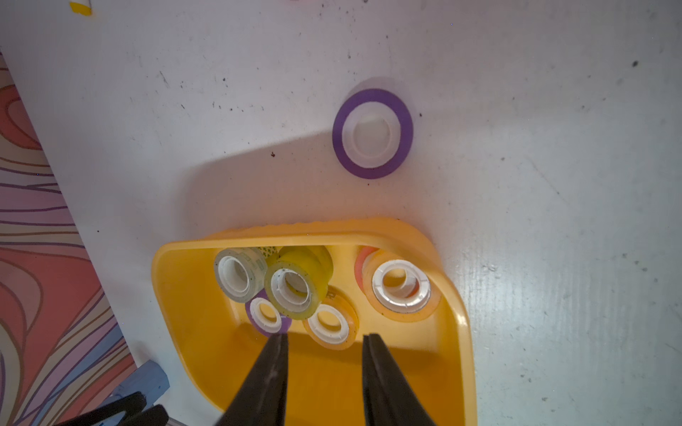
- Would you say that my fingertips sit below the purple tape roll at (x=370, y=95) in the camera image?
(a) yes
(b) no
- a
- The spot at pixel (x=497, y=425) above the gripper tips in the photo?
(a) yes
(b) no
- b
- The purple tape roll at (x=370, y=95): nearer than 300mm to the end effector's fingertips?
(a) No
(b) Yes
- b
